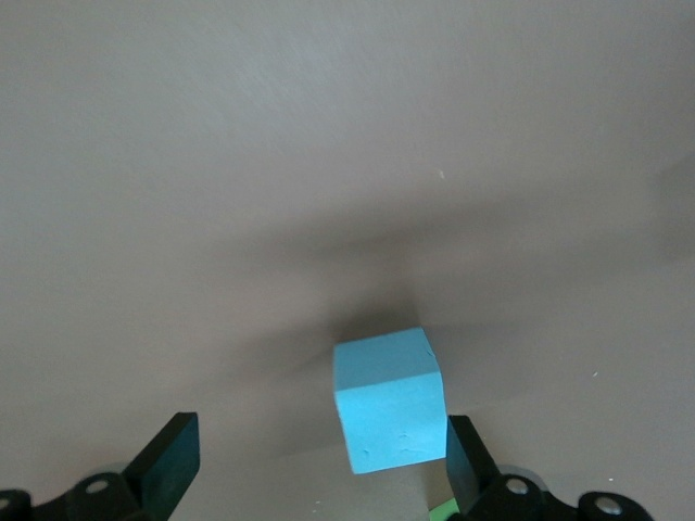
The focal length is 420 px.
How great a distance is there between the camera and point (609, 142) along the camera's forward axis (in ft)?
0.856

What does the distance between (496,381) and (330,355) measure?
0.402 ft

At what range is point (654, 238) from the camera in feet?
0.916

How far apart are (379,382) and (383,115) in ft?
0.516

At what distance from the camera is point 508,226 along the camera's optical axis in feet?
0.898

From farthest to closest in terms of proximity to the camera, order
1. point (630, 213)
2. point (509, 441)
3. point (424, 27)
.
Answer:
point (509, 441) → point (630, 213) → point (424, 27)

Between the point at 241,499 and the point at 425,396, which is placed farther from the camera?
the point at 241,499

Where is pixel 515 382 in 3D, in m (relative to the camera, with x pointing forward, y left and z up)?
(0.306, -0.120, -0.086)

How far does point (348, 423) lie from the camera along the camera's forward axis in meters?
0.243

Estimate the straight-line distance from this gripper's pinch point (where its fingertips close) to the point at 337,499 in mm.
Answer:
206

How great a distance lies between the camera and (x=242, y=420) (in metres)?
0.307

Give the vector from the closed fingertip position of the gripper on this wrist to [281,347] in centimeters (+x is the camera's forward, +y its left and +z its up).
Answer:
(12.8, 3.8, 0.5)

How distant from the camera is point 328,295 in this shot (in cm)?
28.3

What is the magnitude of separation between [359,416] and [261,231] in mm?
128

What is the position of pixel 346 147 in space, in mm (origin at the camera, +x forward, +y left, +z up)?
(257, 2, 72)

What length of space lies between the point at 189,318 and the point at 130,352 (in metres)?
0.050

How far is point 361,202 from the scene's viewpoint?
0.266 meters

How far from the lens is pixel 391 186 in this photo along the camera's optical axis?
264mm

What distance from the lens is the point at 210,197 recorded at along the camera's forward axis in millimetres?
262

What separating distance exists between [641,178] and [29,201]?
0.387 meters

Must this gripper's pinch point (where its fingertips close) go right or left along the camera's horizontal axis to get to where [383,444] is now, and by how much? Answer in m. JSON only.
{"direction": "right", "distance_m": 0.030}

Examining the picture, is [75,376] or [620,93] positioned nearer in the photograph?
[620,93]

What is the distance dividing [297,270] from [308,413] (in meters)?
0.109

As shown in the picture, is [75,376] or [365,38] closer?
[365,38]

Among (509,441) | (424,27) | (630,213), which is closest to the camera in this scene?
(424,27)

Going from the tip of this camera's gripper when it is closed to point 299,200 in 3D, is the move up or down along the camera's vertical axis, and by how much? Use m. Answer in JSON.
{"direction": "up", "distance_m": 0.103}

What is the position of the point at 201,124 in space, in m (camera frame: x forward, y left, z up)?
(0.250, 0.089, 0.084)
